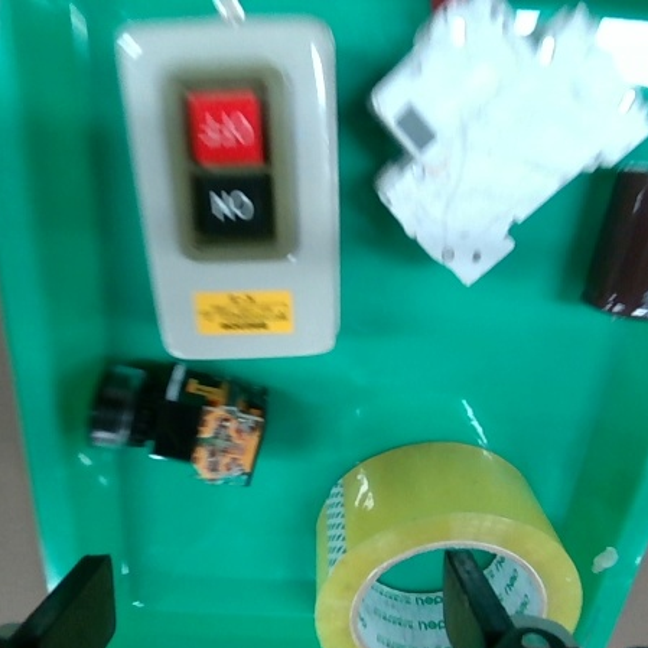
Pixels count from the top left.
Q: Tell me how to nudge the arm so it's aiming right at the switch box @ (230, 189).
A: Left: 1.4 cm, up: 10.8 cm.
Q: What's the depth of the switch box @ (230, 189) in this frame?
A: 15.8 cm.
